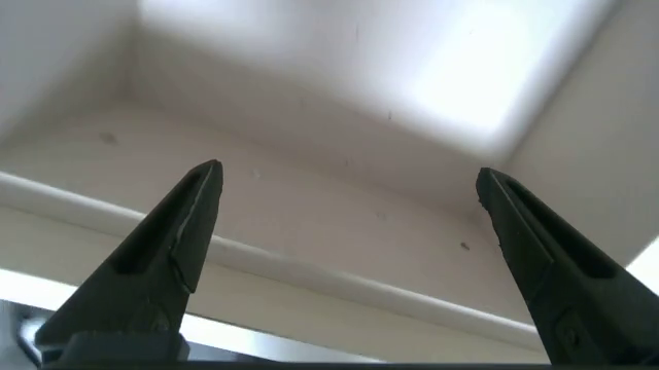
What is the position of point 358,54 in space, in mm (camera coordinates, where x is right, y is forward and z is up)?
(24, 257, 98)

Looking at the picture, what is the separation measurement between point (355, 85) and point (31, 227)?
8.48 inches

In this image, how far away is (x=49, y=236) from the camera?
145mm

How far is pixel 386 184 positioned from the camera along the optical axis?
300 millimetres

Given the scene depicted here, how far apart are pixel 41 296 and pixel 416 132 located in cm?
25.6

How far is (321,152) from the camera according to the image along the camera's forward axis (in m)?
0.282

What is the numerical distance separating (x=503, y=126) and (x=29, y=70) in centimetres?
32.2

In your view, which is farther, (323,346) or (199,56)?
(199,56)

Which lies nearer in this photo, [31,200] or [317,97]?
[31,200]

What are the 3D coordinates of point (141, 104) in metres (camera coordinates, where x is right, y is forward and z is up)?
(-0.145, 0.262, 0.062)

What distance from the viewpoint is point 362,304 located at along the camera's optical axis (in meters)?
0.177

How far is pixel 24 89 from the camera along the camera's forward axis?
0.591 feet

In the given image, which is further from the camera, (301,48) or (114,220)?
(301,48)

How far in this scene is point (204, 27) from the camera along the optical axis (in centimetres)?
24.5

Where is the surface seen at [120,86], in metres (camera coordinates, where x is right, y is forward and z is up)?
(-0.157, 0.255, 0.074)

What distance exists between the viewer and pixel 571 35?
24.3 centimetres

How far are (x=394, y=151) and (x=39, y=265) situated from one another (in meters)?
0.240

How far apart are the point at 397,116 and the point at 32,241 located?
0.791 ft

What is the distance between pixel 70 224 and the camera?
15.5 cm

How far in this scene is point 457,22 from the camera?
246 millimetres
